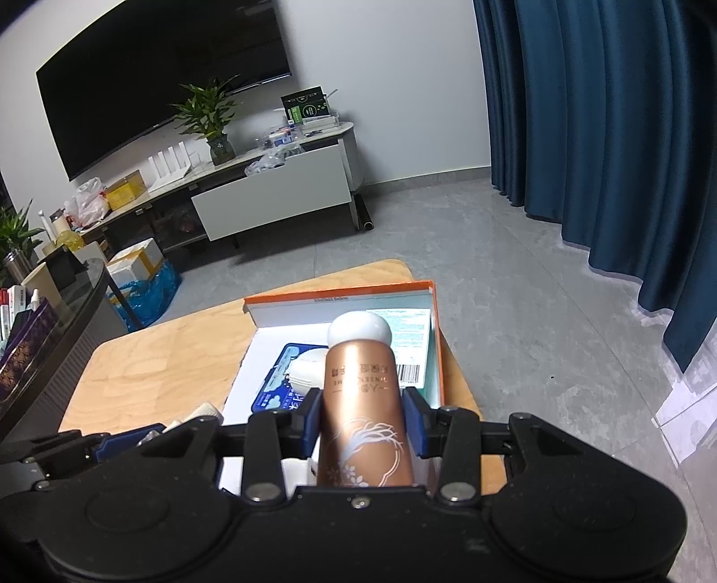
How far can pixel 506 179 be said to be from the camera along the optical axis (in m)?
1.389

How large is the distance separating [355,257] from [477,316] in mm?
560

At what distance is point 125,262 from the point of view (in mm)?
1150

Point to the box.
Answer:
(433,314)

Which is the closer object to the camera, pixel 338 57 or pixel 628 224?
pixel 628 224

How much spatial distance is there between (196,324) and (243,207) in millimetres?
878

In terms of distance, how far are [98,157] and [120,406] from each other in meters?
1.736

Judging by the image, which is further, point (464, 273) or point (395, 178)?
point (395, 178)

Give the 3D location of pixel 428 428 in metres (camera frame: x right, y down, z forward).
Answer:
(0.021, 0.036, 0.101)

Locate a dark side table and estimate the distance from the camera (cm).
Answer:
[78,305], 53.9 cm

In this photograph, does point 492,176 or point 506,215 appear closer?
point 506,215

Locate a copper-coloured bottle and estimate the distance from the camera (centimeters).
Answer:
(363, 399), 12.5 centimeters

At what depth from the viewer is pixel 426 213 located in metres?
1.462

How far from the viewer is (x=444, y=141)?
1.536 metres

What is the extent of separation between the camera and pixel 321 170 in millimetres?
1146

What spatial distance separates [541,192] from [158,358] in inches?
55.66

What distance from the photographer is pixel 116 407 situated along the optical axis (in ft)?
1.190

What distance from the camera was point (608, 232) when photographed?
32.79 inches

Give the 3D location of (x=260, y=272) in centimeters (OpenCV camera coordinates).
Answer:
(-42.2, -17.8, 134.4)

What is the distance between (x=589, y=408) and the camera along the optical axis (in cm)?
61.0
